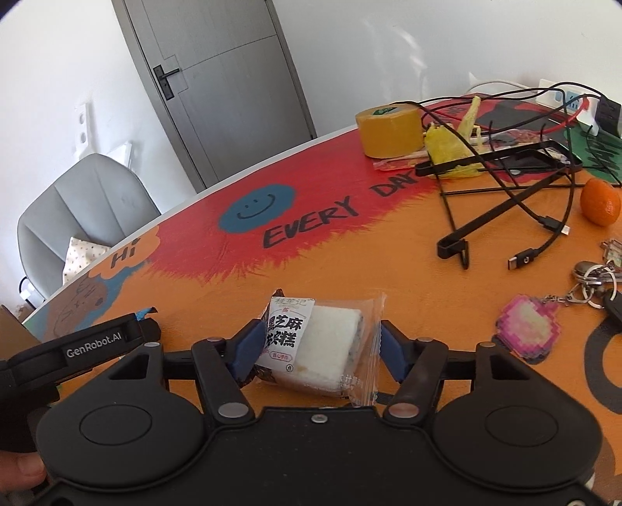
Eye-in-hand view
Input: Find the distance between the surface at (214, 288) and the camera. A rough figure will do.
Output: 24 centimetres.
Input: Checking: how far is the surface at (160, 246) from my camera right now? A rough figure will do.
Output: 33 centimetres.
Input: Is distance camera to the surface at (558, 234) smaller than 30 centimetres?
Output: Yes.
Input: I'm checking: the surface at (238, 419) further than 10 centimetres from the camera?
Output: No.
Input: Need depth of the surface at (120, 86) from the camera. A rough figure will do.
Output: 117 centimetres.
